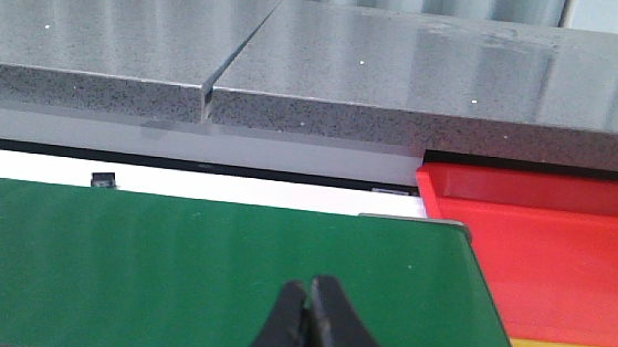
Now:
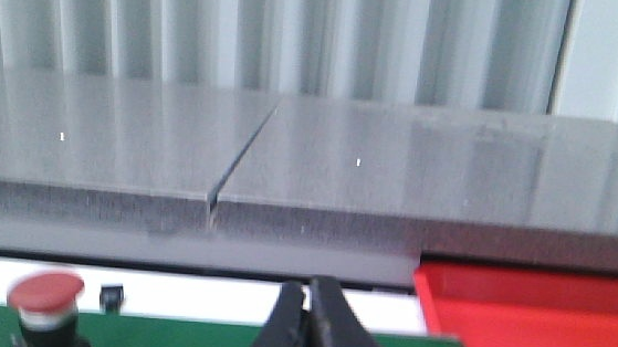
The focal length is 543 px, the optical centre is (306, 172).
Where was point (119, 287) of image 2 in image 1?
[111, 174]
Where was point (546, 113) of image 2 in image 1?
[557, 26]
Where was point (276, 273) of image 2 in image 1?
[275, 169]
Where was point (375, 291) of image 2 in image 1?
[375, 191]
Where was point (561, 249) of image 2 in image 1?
[570, 148]
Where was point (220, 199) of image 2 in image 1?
[216, 88]
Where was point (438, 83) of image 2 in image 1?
out of view
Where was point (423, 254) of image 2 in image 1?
[427, 153]
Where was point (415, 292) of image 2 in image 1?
[417, 192]
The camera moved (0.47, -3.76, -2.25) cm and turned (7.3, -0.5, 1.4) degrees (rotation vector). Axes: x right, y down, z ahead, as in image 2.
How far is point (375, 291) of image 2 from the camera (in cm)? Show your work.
Match in image 1: (375, 191)
Lens distortion: small
Without the rotation = (375, 191) rotated by (-7.3, 0.5, -1.4) degrees = (382, 259)
Shift in y = 259 - 291 = -32 px
Pixels from centre = 259 - 172 = 87 px
Depth = (focal length × move down - pixels from centre × move ahead) / shift = (543 × (-3.76) - 87 × (-2.25)) / (-32) = (-2041.68 - (-195.75)) / (-32) = -1845.93 / (-32) = 57.7 cm
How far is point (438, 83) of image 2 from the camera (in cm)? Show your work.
Match in image 1: out of view, so can't triangulate
Depth ≈ 114.7 cm
